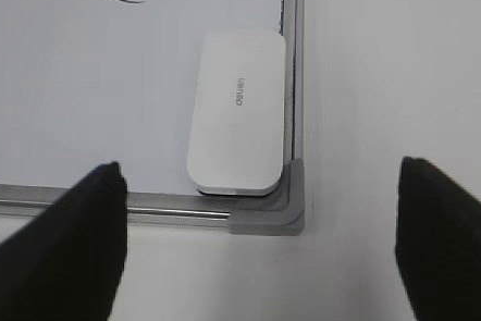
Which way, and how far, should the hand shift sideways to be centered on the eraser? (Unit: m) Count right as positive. -0.012
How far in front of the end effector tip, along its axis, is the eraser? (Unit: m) 0.216
